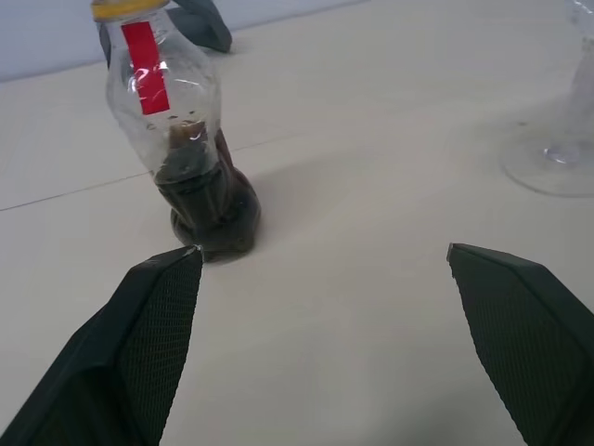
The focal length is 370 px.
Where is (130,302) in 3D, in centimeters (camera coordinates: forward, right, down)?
(6.5, -3.0, 1.4)

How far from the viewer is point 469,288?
3.62 inches

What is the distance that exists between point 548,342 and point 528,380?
0.010m

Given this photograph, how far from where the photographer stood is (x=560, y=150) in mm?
247

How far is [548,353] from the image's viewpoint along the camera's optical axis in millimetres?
64

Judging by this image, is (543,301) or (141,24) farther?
(141,24)

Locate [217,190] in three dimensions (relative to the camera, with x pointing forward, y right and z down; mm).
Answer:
(195, -43, -18)

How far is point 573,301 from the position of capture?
6.6cm

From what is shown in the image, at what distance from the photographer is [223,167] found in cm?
19.6

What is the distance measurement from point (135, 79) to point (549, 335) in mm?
166

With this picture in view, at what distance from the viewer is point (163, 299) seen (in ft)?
0.239

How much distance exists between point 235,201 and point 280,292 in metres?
0.059

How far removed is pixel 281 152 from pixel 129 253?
0.135m

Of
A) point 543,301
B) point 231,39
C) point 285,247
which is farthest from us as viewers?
point 231,39

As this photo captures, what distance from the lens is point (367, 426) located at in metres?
0.124

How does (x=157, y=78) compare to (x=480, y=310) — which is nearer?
(x=480, y=310)

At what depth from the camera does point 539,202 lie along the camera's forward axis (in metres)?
0.218

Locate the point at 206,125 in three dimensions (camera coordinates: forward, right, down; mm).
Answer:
(174, -44, -47)

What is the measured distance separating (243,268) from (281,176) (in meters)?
0.085

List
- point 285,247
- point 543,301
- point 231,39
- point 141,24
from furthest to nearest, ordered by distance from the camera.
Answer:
point 231,39 → point 285,247 → point 141,24 → point 543,301

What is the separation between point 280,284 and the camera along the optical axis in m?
0.202

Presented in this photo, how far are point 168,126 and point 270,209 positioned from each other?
0.322ft

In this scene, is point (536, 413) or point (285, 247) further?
point (285, 247)
